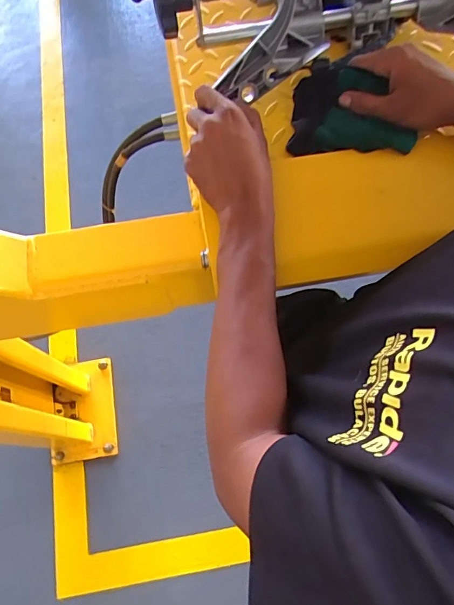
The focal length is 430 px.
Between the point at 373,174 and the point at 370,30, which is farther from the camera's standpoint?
the point at 370,30

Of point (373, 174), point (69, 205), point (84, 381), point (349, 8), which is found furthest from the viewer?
point (69, 205)

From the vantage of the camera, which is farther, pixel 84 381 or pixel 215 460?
pixel 84 381

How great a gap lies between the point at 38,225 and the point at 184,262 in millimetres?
1652

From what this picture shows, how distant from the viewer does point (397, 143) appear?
0.506m

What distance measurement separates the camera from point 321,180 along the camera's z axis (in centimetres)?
50.3

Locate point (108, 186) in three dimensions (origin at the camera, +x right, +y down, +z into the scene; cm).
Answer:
(-23.7, -23.1, 86.1)

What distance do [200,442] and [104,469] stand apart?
330mm

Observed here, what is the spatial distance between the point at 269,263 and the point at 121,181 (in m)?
0.483

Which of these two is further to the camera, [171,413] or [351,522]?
[171,413]

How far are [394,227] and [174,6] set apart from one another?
346mm

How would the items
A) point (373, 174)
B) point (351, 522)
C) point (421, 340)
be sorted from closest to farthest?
point (351, 522) → point (421, 340) → point (373, 174)

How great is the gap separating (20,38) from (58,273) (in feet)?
7.584

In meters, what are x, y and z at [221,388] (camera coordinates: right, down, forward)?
(-0.005, 0.076, 0.382)

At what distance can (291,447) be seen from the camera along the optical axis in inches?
12.28

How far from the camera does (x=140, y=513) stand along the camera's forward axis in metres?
1.407

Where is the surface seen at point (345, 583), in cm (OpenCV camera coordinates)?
(6.0, 14.1, 21.7)

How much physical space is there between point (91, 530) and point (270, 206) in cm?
133.6

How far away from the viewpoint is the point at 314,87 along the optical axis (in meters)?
0.528

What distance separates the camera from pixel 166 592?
59.07 inches

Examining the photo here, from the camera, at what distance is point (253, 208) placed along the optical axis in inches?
17.30

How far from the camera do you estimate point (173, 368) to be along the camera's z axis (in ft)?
5.191

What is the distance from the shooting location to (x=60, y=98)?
6.983 ft
